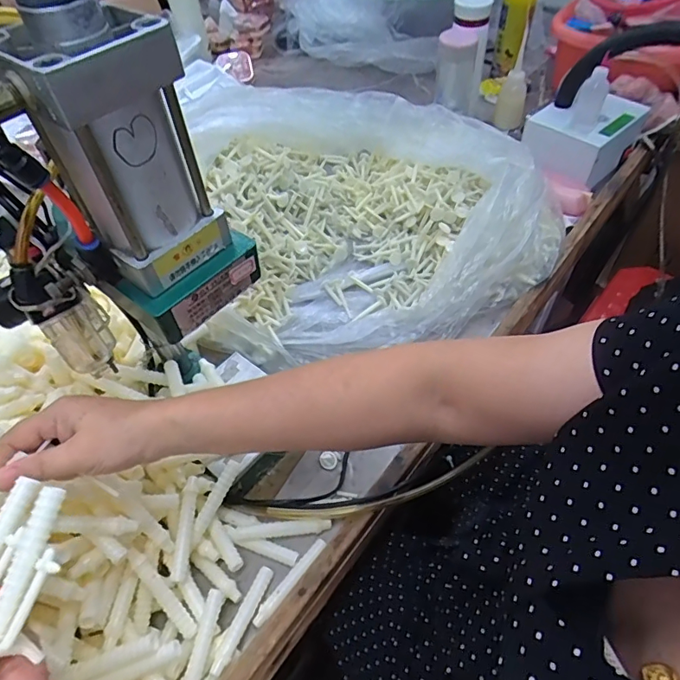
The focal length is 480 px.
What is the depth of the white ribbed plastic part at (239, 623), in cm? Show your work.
Edges: (268, 568), (209, 679)
Real size ~ 11.4 cm
Size in pixels = sqrt((268 - 209)**2 + (679 - 568)**2) = 126 px
Distance = focal length * real size / size in pixels = 480 * 11.4 / 126 = 43.4 cm
